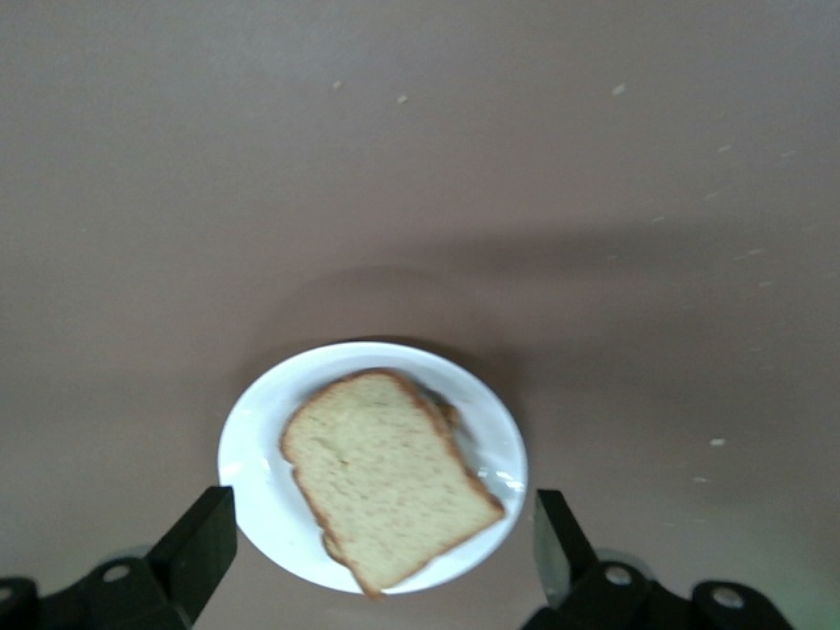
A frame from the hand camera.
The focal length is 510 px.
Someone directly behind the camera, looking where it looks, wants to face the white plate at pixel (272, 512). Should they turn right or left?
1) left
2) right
1
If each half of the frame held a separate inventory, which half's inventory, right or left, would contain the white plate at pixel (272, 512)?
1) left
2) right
1
